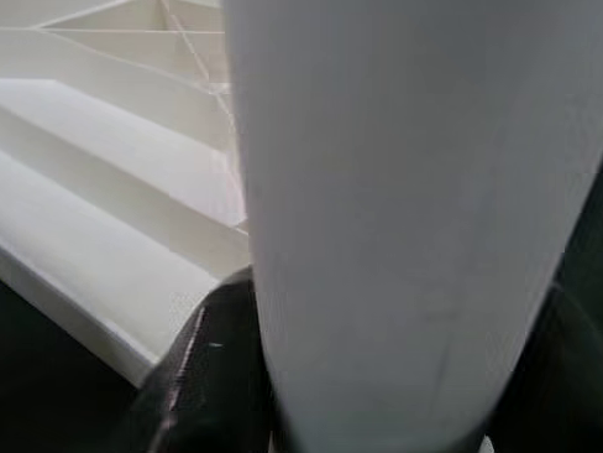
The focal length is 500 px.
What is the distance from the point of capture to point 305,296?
0.054m

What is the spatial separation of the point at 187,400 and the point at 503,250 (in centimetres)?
3.8

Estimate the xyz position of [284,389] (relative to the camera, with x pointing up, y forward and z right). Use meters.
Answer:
(-0.021, 0.063, -0.002)

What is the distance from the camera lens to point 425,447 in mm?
62

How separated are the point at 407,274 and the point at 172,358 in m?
0.031

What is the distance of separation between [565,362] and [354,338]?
2.5 cm

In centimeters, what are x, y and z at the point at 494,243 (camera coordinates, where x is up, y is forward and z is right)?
(-0.2, 4.9, 1.9)

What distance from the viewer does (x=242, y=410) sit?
58mm

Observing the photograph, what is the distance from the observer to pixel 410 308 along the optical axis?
0.052 m

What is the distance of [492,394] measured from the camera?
61mm

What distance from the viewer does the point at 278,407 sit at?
0.217ft

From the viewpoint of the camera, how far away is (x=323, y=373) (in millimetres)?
58

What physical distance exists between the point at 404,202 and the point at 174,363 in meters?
0.033

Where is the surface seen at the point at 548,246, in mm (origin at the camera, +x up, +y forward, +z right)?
(-2, 52, 26)

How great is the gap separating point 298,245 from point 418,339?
16mm

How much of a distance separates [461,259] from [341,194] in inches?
0.54

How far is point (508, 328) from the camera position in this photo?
55mm

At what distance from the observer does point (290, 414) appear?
6.5 centimetres
